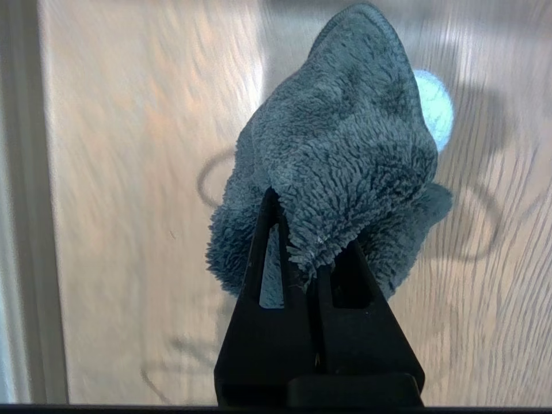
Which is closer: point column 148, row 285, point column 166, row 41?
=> Point column 166, row 41
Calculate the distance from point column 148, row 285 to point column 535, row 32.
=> 45.0 centimeters
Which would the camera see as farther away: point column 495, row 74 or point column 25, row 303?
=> Point column 25, row 303
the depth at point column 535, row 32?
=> 29.1 centimeters
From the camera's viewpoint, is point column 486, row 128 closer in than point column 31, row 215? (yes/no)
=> Yes
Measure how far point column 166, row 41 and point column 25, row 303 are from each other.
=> 34.3 centimeters
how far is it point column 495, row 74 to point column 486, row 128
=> 4.3 centimeters
